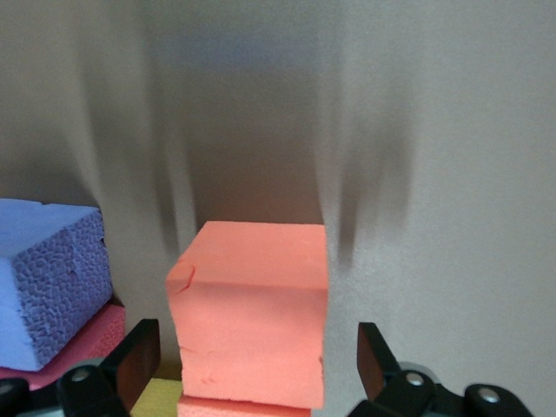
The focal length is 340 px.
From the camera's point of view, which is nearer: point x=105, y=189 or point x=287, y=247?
point x=287, y=247

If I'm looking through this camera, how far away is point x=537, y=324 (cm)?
roughly 18.3 cm

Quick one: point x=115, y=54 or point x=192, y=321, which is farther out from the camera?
point x=115, y=54

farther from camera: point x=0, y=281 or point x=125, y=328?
point x=125, y=328

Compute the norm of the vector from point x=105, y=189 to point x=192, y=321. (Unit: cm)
roughly 9.6 cm

